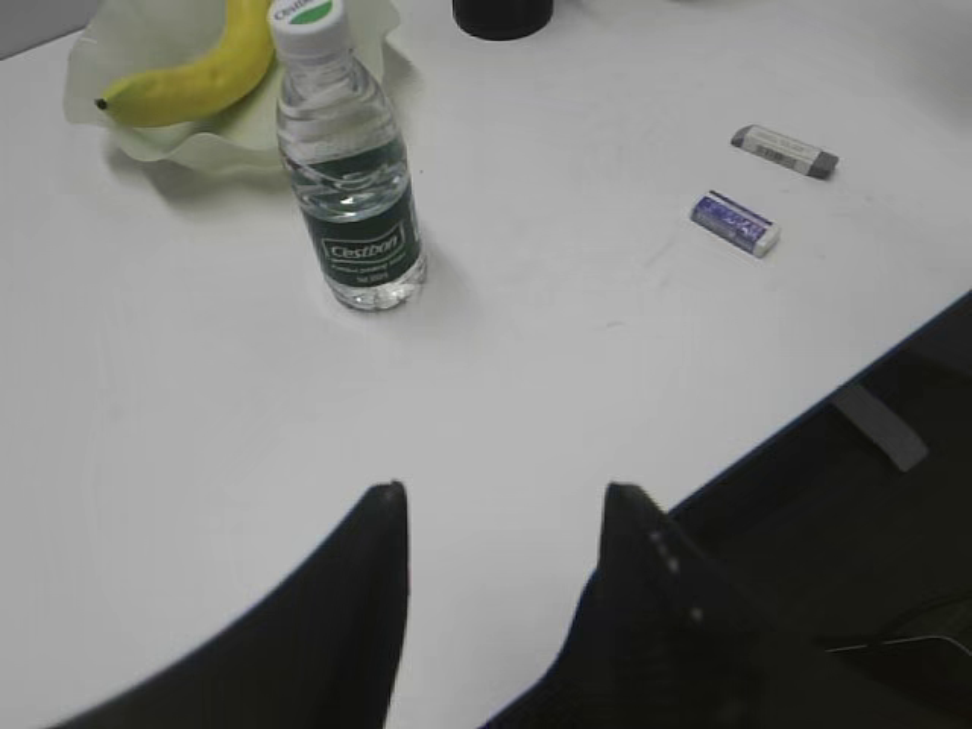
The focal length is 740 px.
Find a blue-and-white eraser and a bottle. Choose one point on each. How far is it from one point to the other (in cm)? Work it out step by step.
Blue-and-white eraser: pixel (754, 234), depth ≈ 43.1 cm
Bottle: pixel (342, 148), depth ≈ 33.0 cm
Offset across the image ≈ 21.9 cm
Depth offset = 43.1 − 33.0 = 10.1 cm
Straight-line distance = √(offset across the image² + depth offset²) = √(21.9² + 10.1²) = 24.1 cm
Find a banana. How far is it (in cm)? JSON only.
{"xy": [187, 91], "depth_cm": 47.2}
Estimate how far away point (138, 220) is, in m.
0.474
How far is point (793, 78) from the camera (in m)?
0.519
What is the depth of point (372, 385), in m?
0.399
